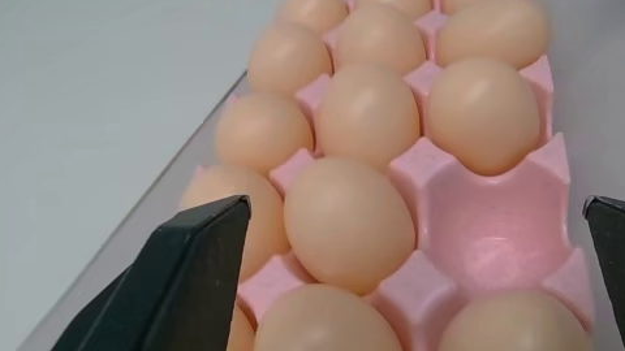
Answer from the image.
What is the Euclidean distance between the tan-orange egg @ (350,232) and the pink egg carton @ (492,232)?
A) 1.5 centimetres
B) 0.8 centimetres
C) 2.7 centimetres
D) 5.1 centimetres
D
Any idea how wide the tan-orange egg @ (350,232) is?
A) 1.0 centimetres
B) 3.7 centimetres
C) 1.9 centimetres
B
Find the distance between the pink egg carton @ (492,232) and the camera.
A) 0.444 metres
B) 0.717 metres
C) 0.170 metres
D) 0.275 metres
C
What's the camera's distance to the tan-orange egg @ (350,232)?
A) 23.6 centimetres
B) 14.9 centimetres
B
